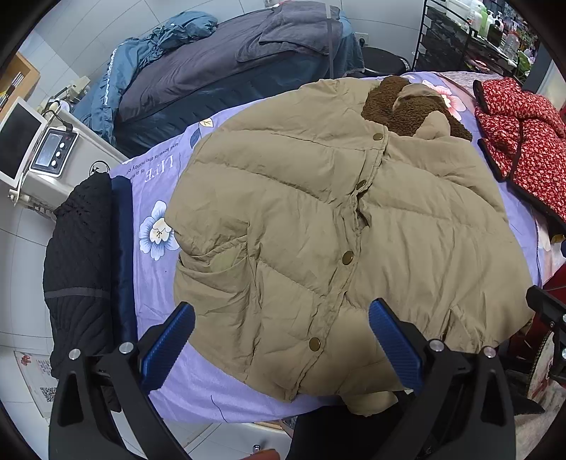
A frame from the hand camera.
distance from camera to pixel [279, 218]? 9.0 inches.
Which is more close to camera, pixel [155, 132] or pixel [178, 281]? Pixel [178, 281].
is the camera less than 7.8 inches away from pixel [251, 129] Nope.
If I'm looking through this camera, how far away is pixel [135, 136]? 37.8 inches.
